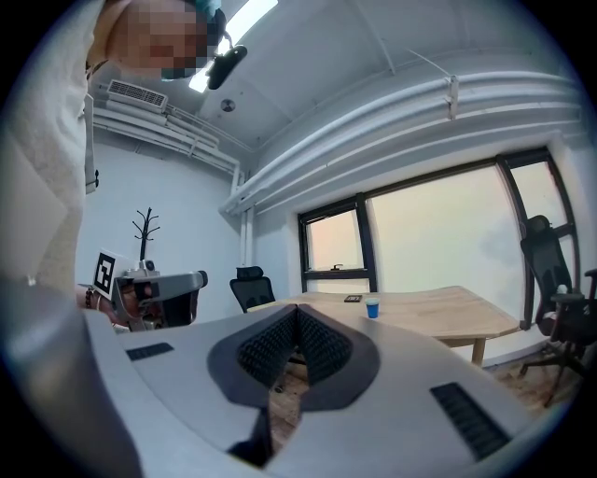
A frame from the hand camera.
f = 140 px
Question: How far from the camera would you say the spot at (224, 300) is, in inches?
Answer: 80.5 in.

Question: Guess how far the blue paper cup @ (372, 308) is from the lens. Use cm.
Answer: 61.0 cm.

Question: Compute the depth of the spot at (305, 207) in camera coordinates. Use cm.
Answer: 190.3 cm.

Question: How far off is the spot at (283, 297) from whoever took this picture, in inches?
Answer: 67.9 in.

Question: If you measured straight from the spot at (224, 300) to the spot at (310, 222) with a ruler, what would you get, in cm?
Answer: 187.4 cm.

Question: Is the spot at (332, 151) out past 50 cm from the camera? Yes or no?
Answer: Yes.

